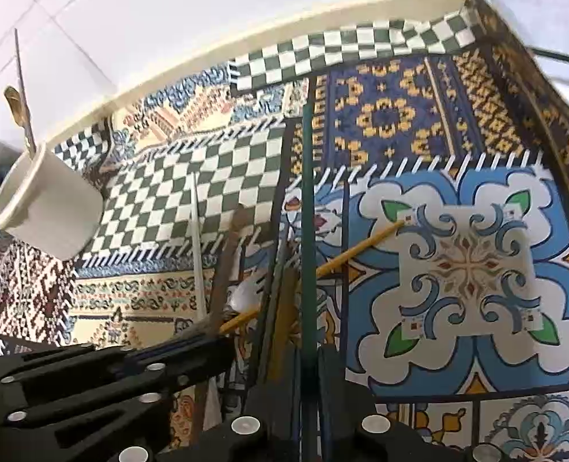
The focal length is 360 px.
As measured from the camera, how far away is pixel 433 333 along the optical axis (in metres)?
0.16

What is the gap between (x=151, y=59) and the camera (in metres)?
0.34

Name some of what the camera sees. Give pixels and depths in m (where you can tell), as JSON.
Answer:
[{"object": "thin stick", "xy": [21, 78]}, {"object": "thin green chopstick", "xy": [305, 209], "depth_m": 0.147}, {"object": "white cup", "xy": [46, 209], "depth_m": 0.266}]

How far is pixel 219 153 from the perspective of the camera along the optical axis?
0.944ft

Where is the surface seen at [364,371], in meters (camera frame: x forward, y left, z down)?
(0.163, -0.039, 0.069)

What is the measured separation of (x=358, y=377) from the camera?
0.16 meters

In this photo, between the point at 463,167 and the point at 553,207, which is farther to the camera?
the point at 463,167

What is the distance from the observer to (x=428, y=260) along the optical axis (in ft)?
0.58

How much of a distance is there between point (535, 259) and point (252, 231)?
0.566 feet

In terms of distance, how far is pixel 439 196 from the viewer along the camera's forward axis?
0.19 meters

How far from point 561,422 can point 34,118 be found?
618 millimetres

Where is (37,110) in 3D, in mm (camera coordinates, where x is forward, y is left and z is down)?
(387, 341, -176)

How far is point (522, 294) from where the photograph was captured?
14.8 centimetres

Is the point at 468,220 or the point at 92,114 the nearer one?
the point at 468,220

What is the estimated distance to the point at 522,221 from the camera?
16.6 cm

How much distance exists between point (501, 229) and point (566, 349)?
0.244 feet

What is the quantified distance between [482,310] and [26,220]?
1.130 feet

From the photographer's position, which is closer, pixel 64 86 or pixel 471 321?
pixel 471 321
